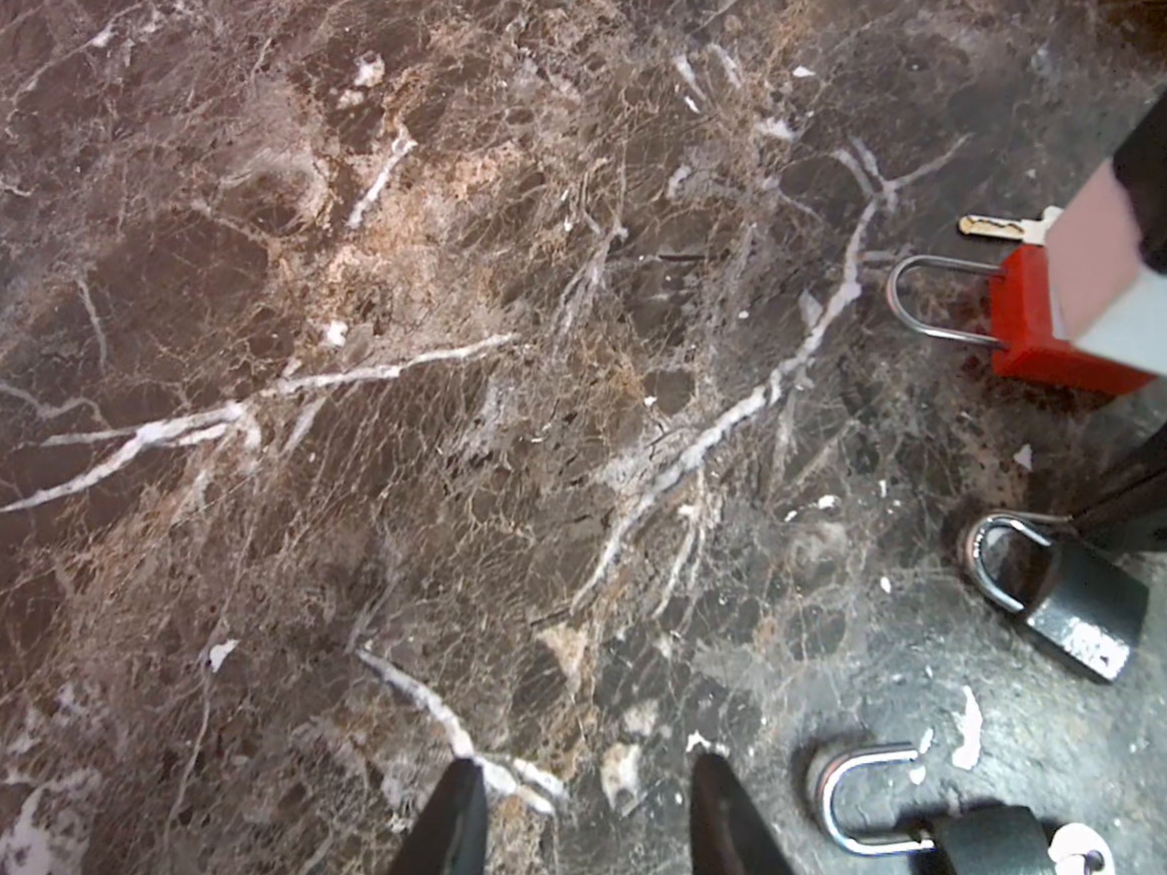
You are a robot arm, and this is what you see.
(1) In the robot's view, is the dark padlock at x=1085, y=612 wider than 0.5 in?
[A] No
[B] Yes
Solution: B
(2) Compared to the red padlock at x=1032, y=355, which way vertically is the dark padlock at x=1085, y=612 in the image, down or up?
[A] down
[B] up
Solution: A
